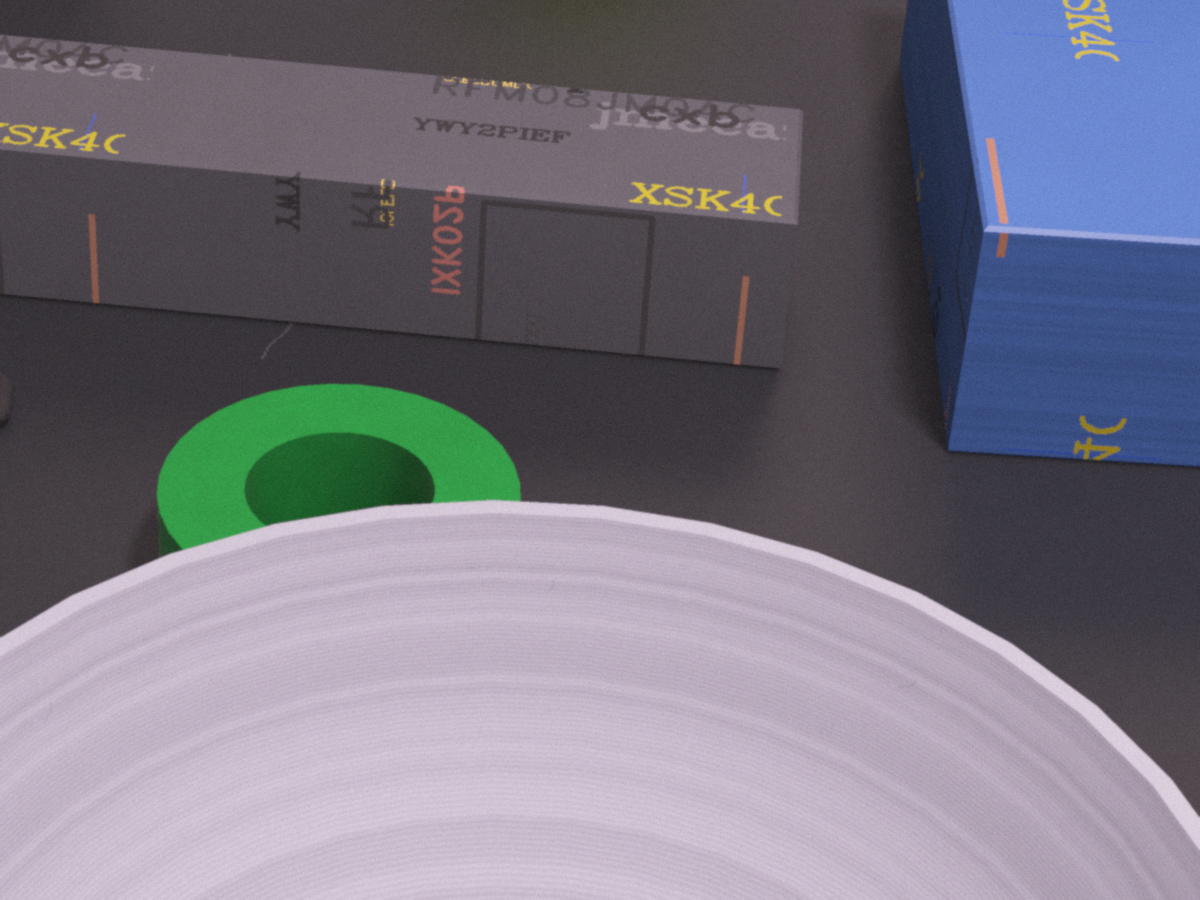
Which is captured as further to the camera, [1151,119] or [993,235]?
[1151,119]

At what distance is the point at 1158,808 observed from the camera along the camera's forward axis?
390mm

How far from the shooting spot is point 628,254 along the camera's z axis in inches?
21.61

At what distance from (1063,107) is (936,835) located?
18.4cm

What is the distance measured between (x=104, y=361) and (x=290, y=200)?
4.6 centimetres

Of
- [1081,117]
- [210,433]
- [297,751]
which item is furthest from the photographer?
[1081,117]

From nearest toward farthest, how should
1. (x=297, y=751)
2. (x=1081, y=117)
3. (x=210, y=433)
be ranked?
(x=297, y=751) < (x=210, y=433) < (x=1081, y=117)

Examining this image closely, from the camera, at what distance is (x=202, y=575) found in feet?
1.374

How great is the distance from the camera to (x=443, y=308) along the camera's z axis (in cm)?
55.9

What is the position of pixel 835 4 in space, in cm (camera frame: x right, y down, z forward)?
(5.5, -10.4, 68.5)

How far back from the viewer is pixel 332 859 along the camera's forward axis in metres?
0.427

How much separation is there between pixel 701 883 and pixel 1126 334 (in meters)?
0.152

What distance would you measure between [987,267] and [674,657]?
12.1 cm

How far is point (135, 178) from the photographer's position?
54.8 cm

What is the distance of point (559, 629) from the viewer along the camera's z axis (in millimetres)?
435

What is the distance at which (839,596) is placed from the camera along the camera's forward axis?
16.72 inches

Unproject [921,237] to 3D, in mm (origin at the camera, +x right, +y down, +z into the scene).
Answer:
(66, -44, 604)

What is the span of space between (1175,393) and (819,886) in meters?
0.152

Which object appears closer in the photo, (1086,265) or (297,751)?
(297,751)

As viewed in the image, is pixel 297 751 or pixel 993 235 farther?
pixel 993 235

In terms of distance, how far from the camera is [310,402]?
51.2cm

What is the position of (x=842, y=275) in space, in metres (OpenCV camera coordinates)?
(0.049, -0.035, 0.591)

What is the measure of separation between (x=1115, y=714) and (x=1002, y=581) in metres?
0.037
